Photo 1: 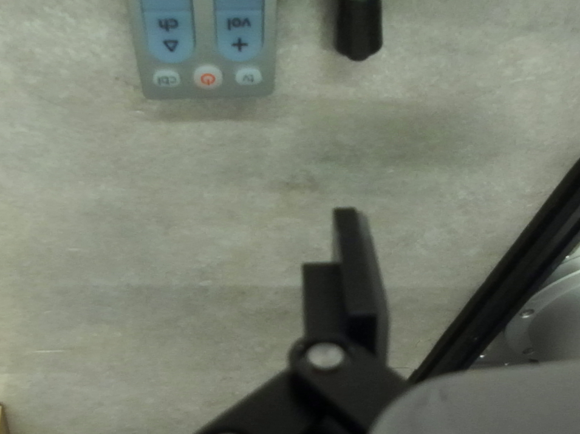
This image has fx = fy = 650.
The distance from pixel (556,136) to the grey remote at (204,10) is 0.178 m.
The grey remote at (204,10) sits 0.207 m from the camera.
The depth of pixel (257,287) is 0.369 m.
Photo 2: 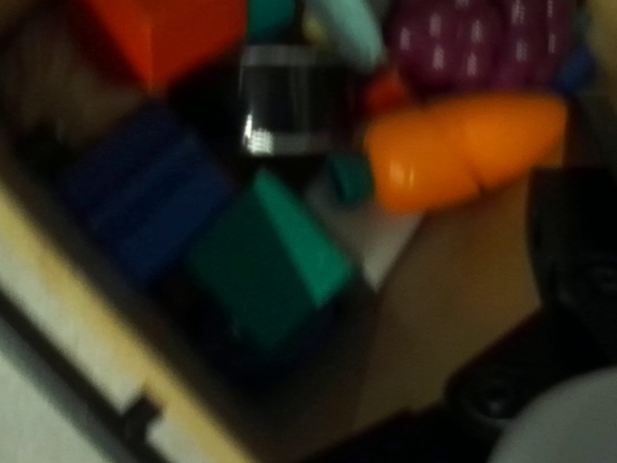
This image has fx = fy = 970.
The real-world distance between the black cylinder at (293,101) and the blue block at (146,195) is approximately 0.056 m.
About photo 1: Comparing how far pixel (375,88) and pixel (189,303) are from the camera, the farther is pixel (189,303).
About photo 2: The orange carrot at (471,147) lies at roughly 0.313 m from the camera.
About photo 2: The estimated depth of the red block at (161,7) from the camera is 0.271 m.
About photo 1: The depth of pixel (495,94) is 0.276 m.
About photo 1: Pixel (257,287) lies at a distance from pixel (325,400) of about 0.273 m.
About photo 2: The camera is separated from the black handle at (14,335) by 0.283 m.
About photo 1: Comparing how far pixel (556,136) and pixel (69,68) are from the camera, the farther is pixel (556,136).
